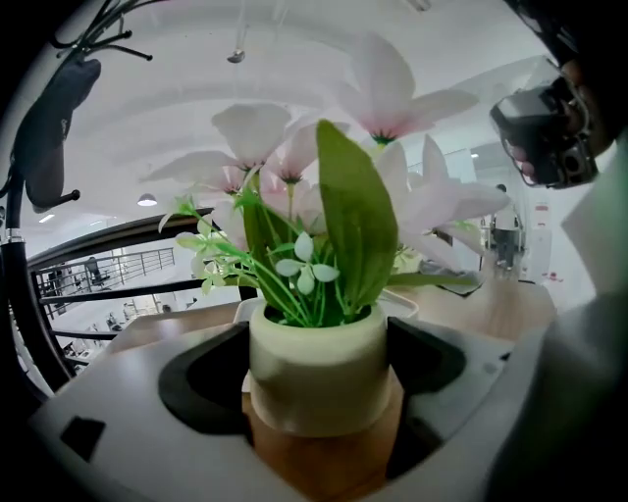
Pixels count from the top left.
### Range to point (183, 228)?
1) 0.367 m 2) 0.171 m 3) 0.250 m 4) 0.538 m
1) 0.367 m

